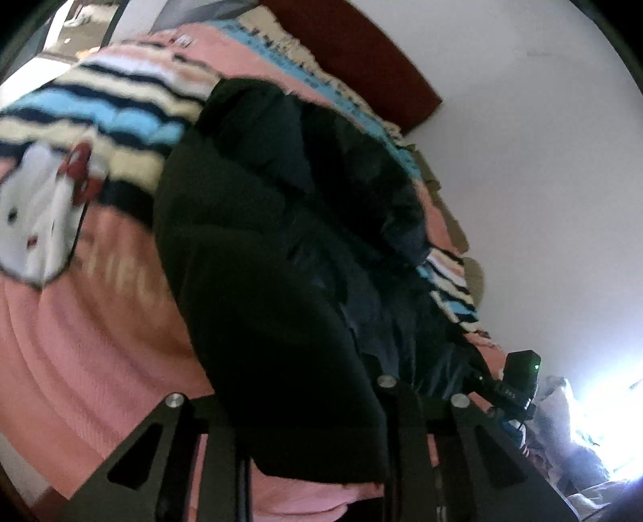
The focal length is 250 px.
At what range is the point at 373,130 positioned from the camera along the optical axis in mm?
1219

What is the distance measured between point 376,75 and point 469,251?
4.302 ft

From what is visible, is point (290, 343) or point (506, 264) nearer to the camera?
point (290, 343)

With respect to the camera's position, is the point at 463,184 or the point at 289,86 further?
the point at 463,184

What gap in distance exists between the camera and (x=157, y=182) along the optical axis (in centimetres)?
18.9

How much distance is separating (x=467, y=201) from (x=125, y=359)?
1.465m

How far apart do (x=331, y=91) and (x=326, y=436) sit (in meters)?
1.413

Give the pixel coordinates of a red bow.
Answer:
[78, 165]

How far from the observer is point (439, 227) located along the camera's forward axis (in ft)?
3.559

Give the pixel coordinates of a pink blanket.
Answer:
(80,341)

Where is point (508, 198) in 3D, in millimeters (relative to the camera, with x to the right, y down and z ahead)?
(971, -366, 945)

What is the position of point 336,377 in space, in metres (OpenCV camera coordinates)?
(0.005, 0.032, 0.069)

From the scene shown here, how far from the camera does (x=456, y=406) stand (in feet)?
0.213

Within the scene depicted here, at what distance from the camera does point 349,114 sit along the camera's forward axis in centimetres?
105.4

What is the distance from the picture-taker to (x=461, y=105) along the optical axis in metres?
1.333

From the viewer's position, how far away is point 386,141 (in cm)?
130.5

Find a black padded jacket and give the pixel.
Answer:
(257,248)

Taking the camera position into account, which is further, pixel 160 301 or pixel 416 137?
pixel 416 137

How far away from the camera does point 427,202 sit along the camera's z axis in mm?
1189

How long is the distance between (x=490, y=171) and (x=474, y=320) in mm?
891
